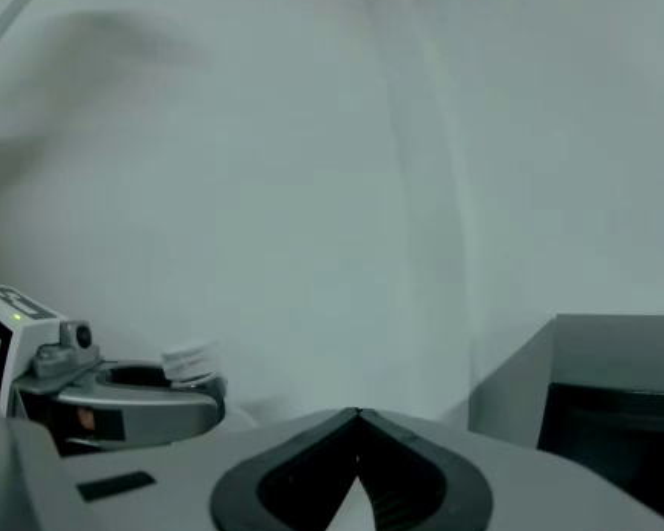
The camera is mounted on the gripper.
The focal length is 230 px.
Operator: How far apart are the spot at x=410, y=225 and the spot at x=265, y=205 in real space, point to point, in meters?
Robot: I get 0.345 metres.
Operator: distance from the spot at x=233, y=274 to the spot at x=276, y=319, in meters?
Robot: That's roughly 0.096 metres.
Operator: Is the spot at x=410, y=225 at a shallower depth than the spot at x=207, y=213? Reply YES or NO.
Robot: NO
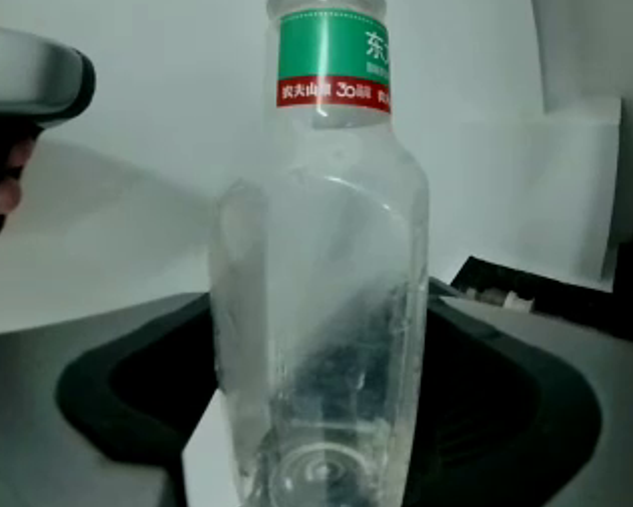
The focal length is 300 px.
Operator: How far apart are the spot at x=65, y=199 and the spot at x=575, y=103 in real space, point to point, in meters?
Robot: I get 0.594 metres.
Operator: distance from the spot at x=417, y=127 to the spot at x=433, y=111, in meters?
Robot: That's roughly 0.050 metres.
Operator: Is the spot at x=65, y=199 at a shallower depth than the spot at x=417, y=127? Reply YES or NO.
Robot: YES
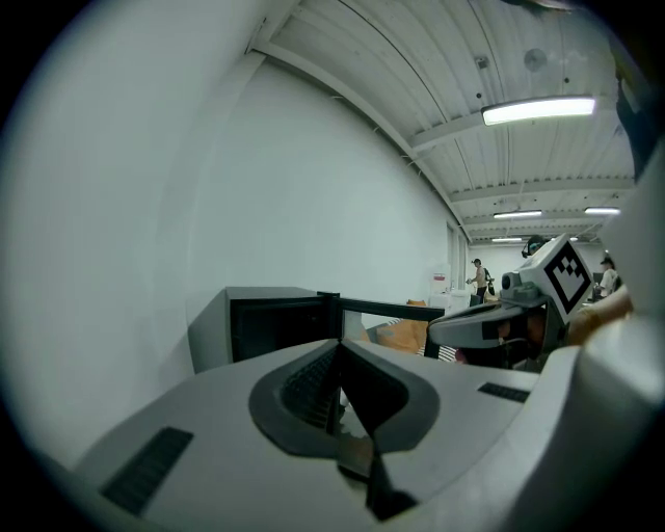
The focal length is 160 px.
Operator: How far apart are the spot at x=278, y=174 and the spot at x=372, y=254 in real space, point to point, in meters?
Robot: I get 0.947 metres.
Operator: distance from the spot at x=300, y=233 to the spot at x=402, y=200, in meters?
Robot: That's roughly 1.433 metres.
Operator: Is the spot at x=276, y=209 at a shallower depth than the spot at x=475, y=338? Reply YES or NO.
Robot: NO
